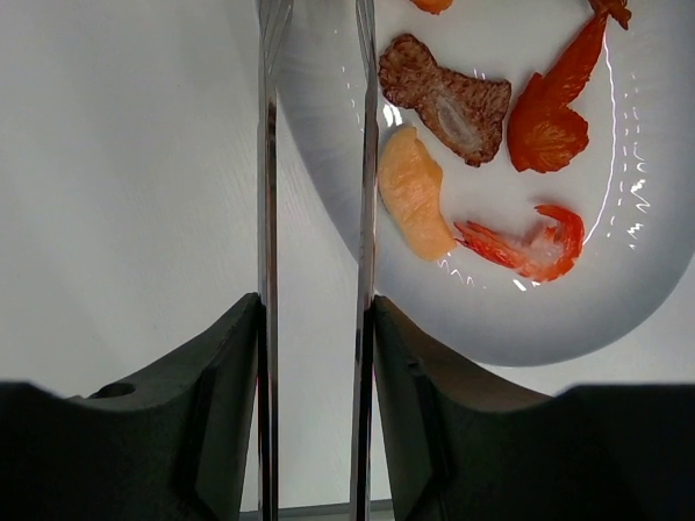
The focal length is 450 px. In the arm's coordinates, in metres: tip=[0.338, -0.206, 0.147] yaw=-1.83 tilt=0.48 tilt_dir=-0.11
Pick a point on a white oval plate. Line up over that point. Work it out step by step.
White oval plate: pixel (510, 21)
Going straight down, the gripper lands at: (337, 209)
Gap right in the image ≈ 0.084 m
Gap up in the image ≈ 0.095 m
Image right, in the arm's axes = (cos(yaw), sin(yaw)) = (cos(-1.83), sin(-1.83)) = (-0.256, -0.967)
Image up, in the arm's axes = (-sin(yaw), cos(yaw)) = (0.967, -0.256)
Move = gap right × image right + gap up × image up = 0.084 × (-0.256, -0.967) + 0.095 × (0.967, -0.256) = (0.070, -0.106) m
Target = tip + move = (0.338, -0.206) + (0.070, -0.106) = (0.408, -0.312) m
Distance to move = √(0.070² + (-0.106)²) = 0.127 m
Lined up to begin with (within 0.02 m)? 0.127 ≥ 0.02, so no
